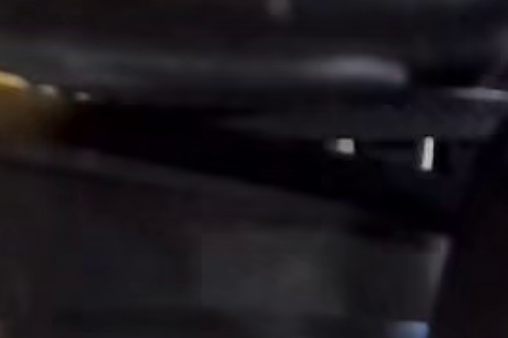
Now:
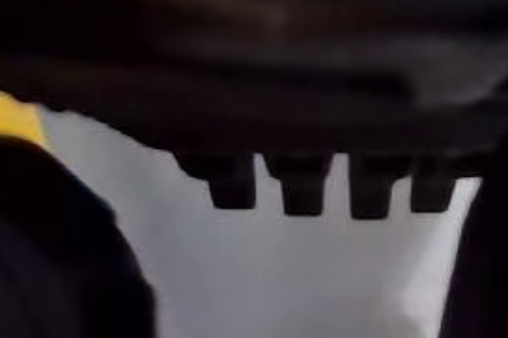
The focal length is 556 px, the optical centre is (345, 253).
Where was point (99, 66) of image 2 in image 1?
on the gripper
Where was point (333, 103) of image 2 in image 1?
on the gripper
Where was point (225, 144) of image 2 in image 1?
on the gripper
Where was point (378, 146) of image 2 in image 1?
on the gripper
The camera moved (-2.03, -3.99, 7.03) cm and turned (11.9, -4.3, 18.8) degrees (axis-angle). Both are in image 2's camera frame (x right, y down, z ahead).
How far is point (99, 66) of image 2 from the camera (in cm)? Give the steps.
Match in image 1: it moves with the camera, so can't triangulate
Estimated depth ≈ 6.2 cm
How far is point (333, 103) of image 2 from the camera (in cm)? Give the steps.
Match in image 1: it moves with the camera, so can't triangulate
Estimated depth ≈ 6.5 cm
